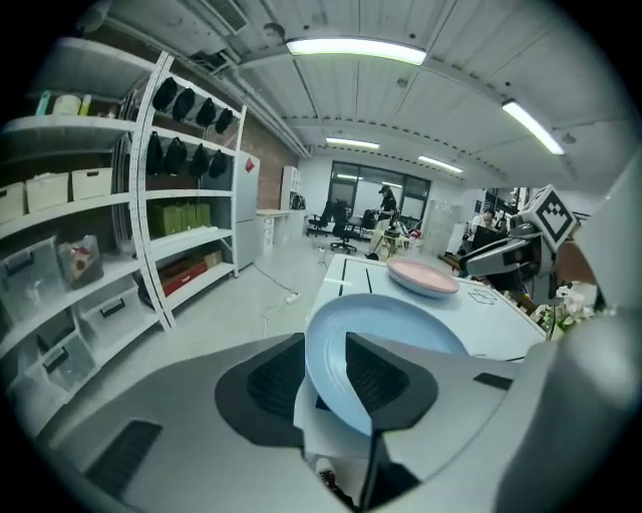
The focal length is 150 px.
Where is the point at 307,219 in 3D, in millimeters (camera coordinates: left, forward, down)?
(554, 5093, -1331)

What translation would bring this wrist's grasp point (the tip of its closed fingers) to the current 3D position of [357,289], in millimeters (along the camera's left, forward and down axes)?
(-83, 286, 28)

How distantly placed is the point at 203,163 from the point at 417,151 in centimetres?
470.8

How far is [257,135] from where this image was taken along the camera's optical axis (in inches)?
92.78

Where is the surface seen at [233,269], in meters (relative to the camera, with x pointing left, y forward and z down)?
(1.094, 1.682, 0.126)

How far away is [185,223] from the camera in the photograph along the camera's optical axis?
1.137 meters

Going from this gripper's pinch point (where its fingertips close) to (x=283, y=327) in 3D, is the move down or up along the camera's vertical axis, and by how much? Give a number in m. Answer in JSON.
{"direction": "down", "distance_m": 0.527}

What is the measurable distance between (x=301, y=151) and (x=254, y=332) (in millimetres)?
4788

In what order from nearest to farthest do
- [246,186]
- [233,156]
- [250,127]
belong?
[233,156], [246,186], [250,127]

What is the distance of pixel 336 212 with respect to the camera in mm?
3444

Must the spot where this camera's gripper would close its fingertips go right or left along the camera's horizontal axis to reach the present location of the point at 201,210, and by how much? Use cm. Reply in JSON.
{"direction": "left", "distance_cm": 127.3}

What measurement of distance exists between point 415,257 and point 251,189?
14.000 ft

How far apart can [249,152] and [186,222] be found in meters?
2.002

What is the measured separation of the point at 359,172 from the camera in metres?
4.583

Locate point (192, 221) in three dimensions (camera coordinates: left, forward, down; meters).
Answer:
(1.305, 1.212, -0.366)

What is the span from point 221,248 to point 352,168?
4.645 meters

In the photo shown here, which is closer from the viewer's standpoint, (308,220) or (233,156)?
(233,156)

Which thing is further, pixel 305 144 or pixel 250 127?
pixel 305 144

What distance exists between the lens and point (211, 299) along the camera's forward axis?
131.2cm

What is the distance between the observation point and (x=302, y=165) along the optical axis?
4.725m

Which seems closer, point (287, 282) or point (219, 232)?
point (219, 232)

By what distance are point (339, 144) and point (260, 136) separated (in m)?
2.566

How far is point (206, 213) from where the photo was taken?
135.5cm

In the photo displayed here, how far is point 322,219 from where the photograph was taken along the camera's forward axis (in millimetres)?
4811

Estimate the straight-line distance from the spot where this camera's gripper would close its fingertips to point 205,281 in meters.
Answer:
1.697

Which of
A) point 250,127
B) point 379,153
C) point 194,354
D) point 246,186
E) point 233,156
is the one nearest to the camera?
point 194,354

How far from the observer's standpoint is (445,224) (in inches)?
166.24
